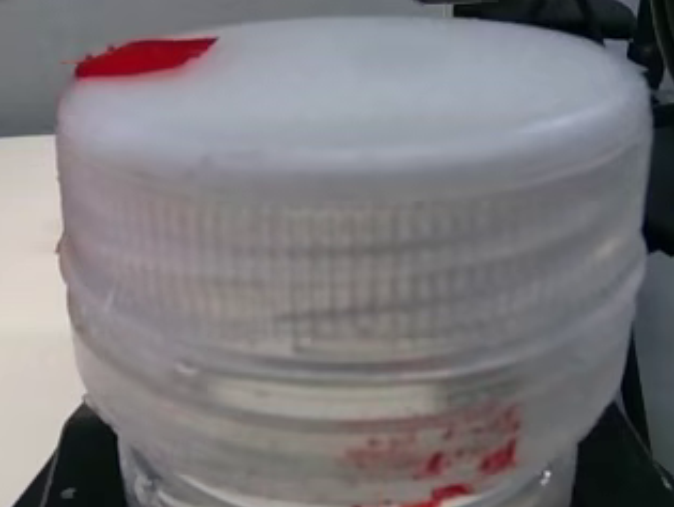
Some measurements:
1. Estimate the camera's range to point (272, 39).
Looks like 6.5 cm.
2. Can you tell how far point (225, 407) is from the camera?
Maybe 5.2 cm.
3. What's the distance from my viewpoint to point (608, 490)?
I'd estimate 6.5 cm.
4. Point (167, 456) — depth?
Maybe 5.6 cm.
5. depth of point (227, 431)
It's roughly 5.3 cm from the lens.
